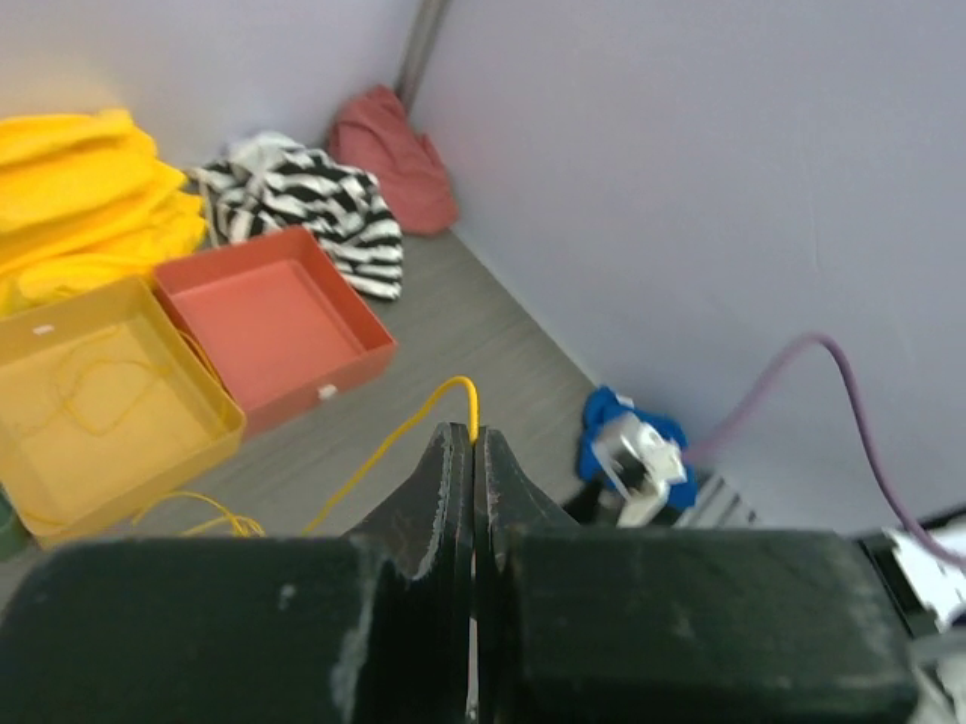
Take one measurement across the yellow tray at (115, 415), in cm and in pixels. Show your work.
True size ≈ 20.2 cm
Opposite edges: (39, 308), (151, 499)
Size in the image = √((151 - 39)² + (499 - 308)²) = 221 px
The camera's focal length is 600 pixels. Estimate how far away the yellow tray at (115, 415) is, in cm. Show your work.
Depth = focal length × true size / size in the image = 600 × 20.2 / 221 = 54.8 cm
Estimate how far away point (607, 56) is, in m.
0.681
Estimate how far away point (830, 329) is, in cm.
64.5
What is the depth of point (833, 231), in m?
0.603
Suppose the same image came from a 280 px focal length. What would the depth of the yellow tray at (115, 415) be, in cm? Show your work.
Depth = focal length × true size / size in the image = 280 × 20.2 / 221 = 25.6 cm
